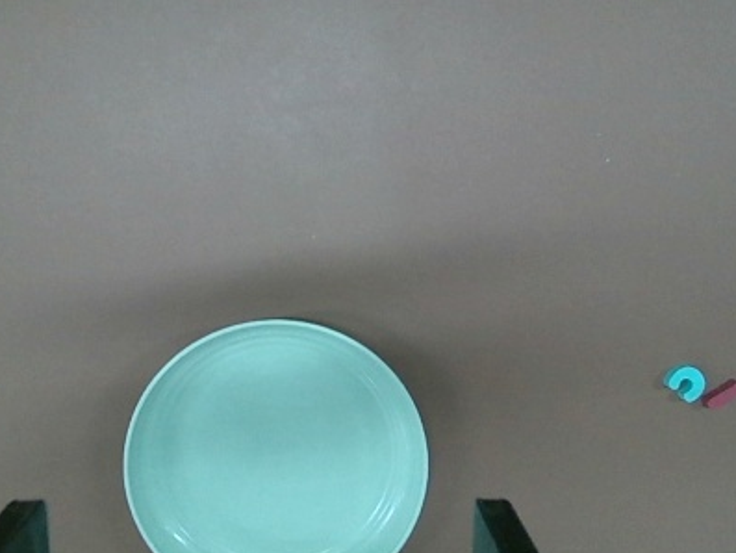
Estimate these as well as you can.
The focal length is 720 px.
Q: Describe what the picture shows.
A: A round, light turquoise plate sits on a plain grey-brown surface, with a small blue curved piece and a dark pink piece at the right and two dark gripper tips at the bottom edge.
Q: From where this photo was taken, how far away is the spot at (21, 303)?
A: Approx. 46.1 centimeters
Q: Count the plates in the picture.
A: There is one plate.
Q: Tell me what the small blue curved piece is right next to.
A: It is right next to a small dark pink piece.
